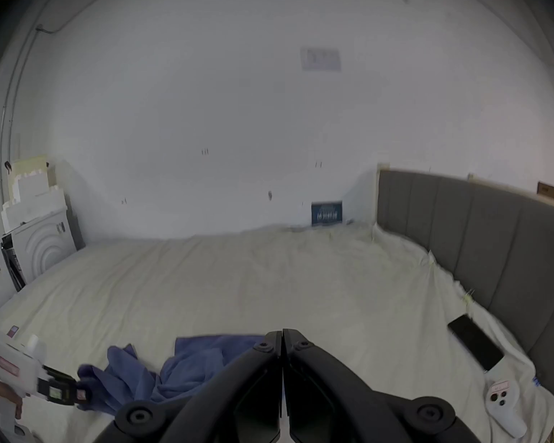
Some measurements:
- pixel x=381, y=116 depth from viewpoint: 98.3 cm.
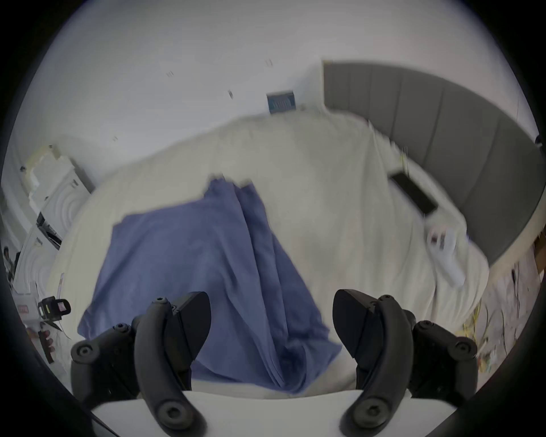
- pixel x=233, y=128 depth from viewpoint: 71.8 cm.
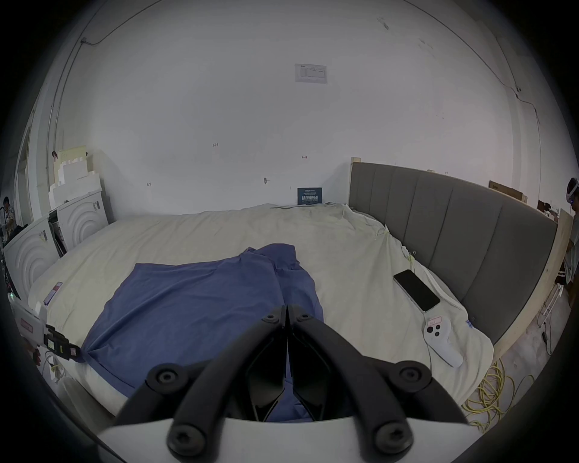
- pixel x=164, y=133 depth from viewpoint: 91.4 cm.
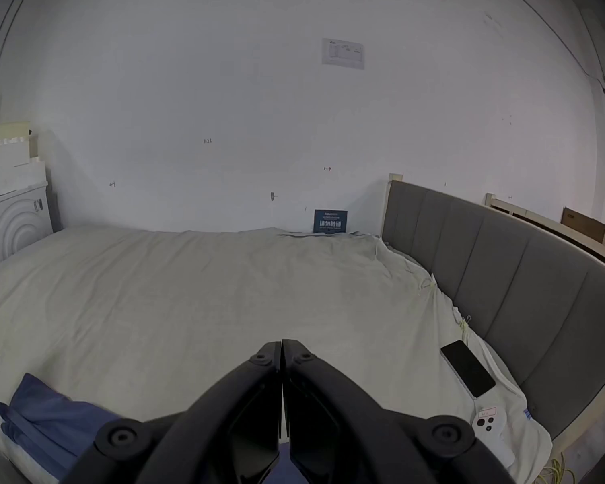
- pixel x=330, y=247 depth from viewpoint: 97.5 cm.
